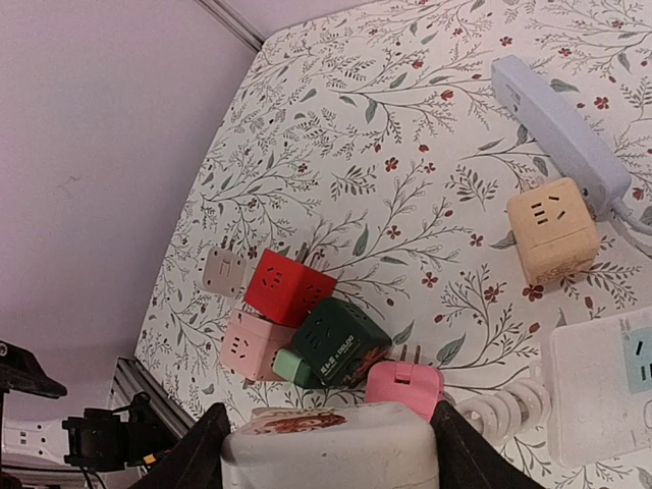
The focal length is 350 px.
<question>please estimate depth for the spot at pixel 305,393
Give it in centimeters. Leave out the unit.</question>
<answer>33.2</answer>
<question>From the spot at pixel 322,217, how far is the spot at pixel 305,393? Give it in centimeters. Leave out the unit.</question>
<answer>19.4</answer>
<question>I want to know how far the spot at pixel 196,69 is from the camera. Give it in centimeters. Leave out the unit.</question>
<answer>60.7</answer>
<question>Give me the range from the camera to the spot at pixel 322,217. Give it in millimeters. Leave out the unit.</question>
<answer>396</answer>
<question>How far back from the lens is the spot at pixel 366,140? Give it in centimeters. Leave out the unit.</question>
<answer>39.6</answer>
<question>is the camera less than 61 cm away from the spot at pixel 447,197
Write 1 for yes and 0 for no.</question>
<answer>1</answer>
